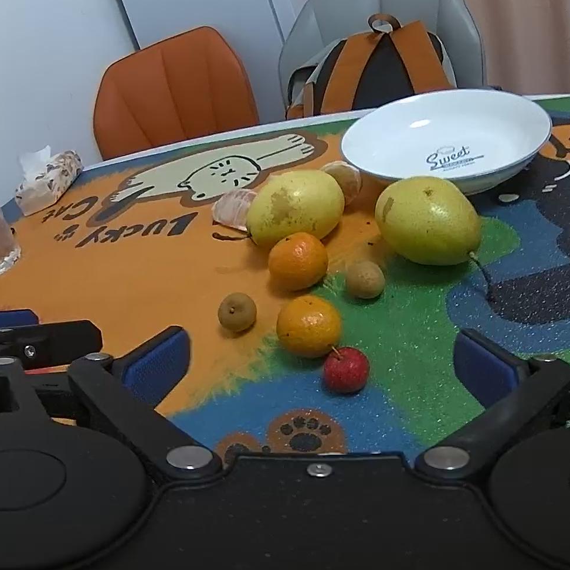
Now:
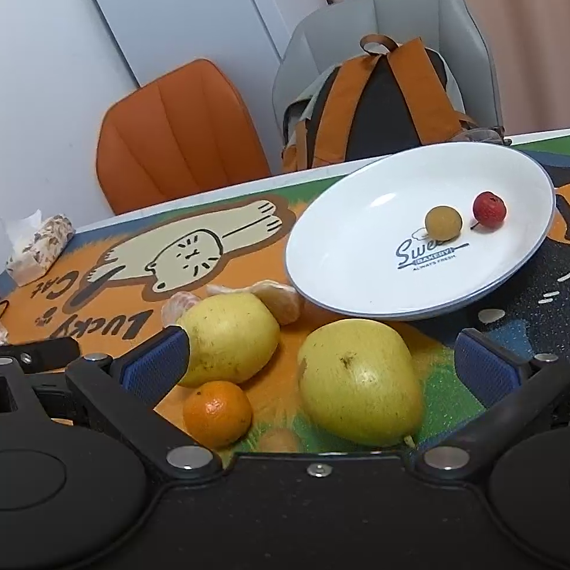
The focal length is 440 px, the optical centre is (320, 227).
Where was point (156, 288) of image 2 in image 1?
[195, 198]
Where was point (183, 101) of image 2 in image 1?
[184, 64]
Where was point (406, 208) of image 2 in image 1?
[433, 132]
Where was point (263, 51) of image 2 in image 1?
[266, 25]
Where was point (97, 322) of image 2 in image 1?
[132, 228]
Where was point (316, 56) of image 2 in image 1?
[322, 30]
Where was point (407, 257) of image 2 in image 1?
[436, 163]
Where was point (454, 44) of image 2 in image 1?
[450, 30]
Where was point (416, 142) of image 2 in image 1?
hidden
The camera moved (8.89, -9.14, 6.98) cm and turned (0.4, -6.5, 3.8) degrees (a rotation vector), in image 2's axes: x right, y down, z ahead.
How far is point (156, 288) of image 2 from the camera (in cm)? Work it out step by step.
Same point in image 1: (195, 198)
Lens distortion: too large to triangulate
Depth ≈ 46.0 cm
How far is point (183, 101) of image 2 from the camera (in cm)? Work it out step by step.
Same point in image 1: (184, 64)
Lens distortion: too large to triangulate
Depth ≈ 112.6 cm
